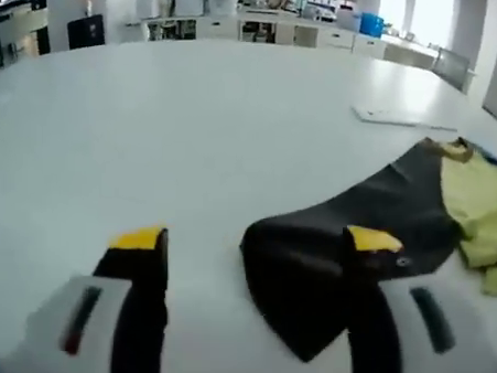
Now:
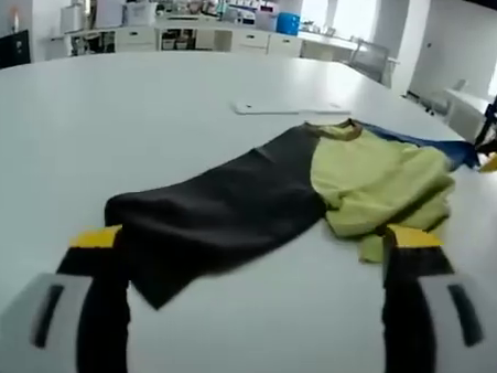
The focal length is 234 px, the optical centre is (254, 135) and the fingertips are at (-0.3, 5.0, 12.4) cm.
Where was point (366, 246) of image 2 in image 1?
[489, 278]
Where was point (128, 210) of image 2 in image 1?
[272, 234]
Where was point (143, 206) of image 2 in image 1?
[292, 232]
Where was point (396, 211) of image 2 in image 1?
out of view
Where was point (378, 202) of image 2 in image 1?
out of view
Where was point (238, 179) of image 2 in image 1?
[383, 201]
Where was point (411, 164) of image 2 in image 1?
out of view
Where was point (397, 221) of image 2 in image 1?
out of view
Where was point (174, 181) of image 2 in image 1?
[314, 199]
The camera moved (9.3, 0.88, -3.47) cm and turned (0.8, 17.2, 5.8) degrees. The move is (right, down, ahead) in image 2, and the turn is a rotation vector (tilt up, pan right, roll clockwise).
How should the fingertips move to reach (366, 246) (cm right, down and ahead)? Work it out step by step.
Same point in image 1: (489, 278)
Lens distortion: too large to triangulate
Estimated depth ≈ 20.7 cm
Right of the camera ≈ 11.9 cm
Down from the camera ≈ 11.8 cm
Offset = (right, down, depth) - fingertips = (11.9, 11.8, 20.7) - (-0.3, 5.0, 12.4) = (12.2, 6.8, 8.3) cm
Between the fingers? no
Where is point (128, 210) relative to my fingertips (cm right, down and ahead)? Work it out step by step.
Same point in image 1: (272, 234)
Lens distortion: too large to triangulate
Estimated depth ≈ 18.3 cm
Right of the camera ≈ -11.5 cm
Down from the camera ≈ 6.8 cm
Offset = (right, down, depth) - fingertips = (-11.5, 6.8, 18.3) - (-0.3, 5.0, 12.4) = (-11.2, 1.8, 5.9) cm
Between the fingers? no
